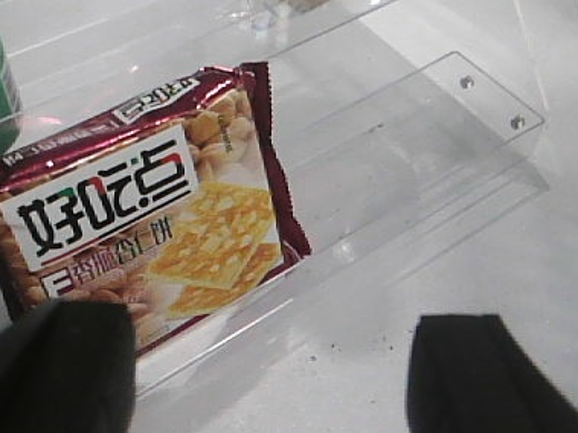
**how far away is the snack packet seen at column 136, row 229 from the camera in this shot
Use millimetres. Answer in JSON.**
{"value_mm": 324}

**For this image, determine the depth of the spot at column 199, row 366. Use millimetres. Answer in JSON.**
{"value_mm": 382}

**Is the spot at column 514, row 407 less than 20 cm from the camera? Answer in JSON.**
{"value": true}

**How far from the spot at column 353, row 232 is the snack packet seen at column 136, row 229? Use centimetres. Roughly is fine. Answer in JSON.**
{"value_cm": 15}

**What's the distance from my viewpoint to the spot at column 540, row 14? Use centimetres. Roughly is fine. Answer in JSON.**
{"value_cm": 56}

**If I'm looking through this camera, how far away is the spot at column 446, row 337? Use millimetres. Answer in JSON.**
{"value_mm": 106}

